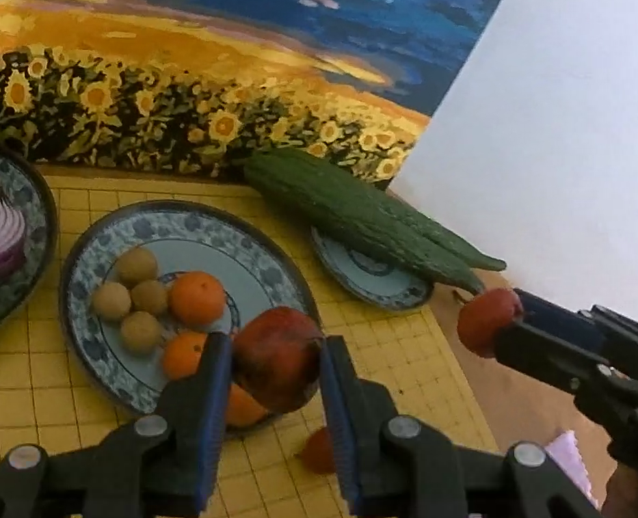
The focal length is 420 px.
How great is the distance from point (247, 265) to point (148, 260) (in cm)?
8.6

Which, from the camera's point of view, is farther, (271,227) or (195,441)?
(271,227)

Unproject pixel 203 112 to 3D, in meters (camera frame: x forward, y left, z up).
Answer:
(0.315, 0.092, 0.119)

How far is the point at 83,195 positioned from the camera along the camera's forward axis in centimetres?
28.0

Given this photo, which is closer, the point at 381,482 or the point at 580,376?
the point at 381,482

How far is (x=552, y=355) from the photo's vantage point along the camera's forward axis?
14.7 cm

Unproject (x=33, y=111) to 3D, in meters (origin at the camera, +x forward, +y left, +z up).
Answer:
(0.244, 0.210, 0.109)

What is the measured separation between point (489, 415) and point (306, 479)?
0.21 m

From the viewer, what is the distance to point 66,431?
0.18m

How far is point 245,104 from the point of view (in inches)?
12.87

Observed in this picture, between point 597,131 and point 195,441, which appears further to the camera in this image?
point 597,131

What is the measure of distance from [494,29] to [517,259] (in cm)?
29.4

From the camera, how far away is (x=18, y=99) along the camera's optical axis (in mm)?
231

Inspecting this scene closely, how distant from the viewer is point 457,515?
57mm

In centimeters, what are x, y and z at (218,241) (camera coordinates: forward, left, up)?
(31.2, 7.6, 1.3)

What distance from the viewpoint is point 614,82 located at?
0.35 m

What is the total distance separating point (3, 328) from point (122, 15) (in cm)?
21.9

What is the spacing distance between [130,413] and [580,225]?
0.53 metres

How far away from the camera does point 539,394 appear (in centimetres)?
42.7

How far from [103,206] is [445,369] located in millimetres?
324

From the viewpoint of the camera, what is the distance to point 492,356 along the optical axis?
0.544ft

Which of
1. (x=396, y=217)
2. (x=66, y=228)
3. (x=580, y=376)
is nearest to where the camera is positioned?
(x=580, y=376)

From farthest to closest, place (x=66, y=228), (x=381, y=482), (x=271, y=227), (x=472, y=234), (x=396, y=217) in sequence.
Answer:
(x=472, y=234) → (x=396, y=217) → (x=271, y=227) → (x=66, y=228) → (x=381, y=482)
